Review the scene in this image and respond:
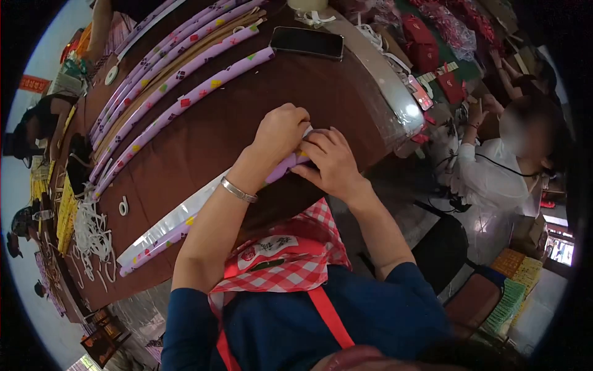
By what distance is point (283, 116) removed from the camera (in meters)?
0.28

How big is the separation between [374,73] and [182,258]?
50.9 cm

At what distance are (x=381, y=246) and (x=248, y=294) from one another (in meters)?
0.26

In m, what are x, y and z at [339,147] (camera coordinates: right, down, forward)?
(0.082, -0.070, 0.306)

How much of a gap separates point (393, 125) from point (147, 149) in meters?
0.59

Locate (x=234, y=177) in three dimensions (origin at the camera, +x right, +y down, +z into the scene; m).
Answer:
(-0.083, -0.018, 0.272)

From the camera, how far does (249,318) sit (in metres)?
0.18

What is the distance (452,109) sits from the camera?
59.2 centimetres

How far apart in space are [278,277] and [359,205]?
18.2 centimetres

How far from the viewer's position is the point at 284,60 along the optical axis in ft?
1.16

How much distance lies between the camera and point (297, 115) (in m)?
0.30

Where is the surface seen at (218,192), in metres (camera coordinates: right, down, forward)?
(-0.106, 0.005, 0.265)

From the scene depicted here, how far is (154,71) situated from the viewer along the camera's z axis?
336 millimetres

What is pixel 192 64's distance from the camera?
0.34 meters

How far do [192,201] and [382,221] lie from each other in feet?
1.26

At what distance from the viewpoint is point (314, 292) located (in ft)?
0.67

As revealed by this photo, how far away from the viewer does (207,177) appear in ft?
1.22

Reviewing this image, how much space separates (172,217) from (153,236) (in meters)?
0.09
